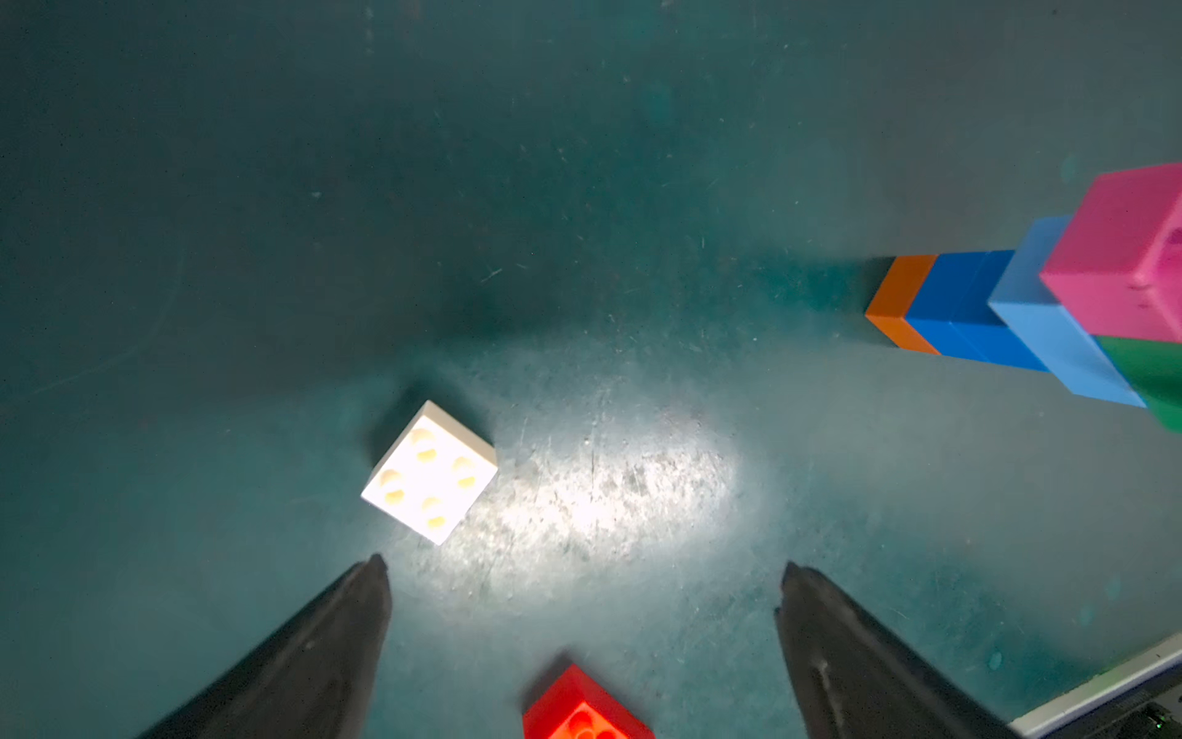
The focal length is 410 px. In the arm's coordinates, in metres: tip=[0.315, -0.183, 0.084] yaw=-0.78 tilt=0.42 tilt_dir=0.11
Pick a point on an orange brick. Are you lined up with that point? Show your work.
Orange brick: pixel (888, 309)
Spot straight below the gripper: (536, 466)
Offset right in the image ≈ 0.157 m
Offset up in the image ≈ 0.058 m
Image right, in the arm's axes = (cos(yaw), sin(yaw)) = (cos(-0.78), sin(-0.78)) = (0.711, -0.703)
Image up, in the arm's axes = (-sin(yaw), cos(yaw)) = (0.703, 0.711)
Move = offset right × image right + offset up × image up = 0.157 × (0.711, -0.703) + 0.058 × (0.703, 0.711) = (0.152, -0.069) m
New position = tip + move = (0.315, -0.183) + (0.152, -0.069) = (0.467, -0.252) m
Length of the move = √(0.152² + (-0.069)²) = 0.167 m
Lined up (within 0.02 m)? 0.167 ≥ 0.02, so no
